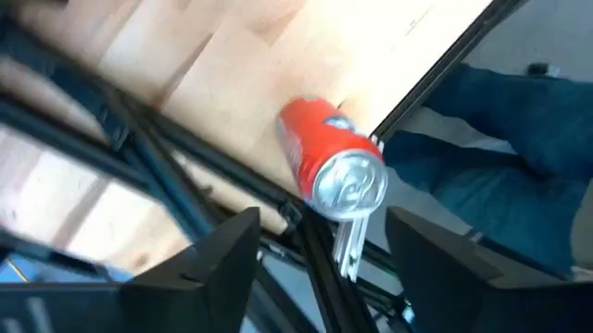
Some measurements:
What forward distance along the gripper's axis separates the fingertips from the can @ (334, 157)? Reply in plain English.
The can @ (334, 157) lies ahead of the gripper tips, along the gripper axis, by 8.9 cm.
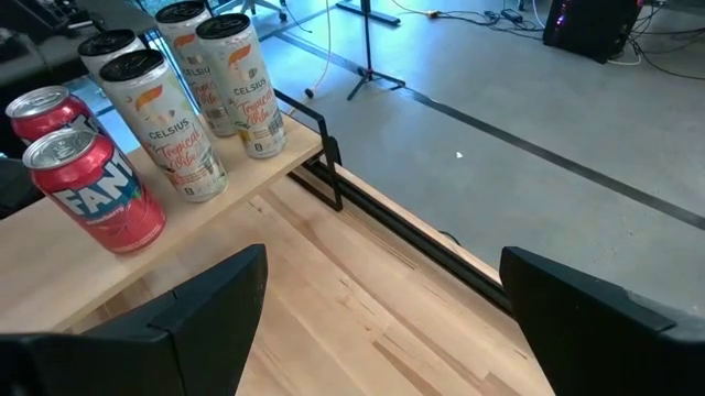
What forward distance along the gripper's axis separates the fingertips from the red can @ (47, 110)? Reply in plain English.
The red can @ (47, 110) lies ahead of the gripper tips, along the gripper axis, by 25.0 cm.
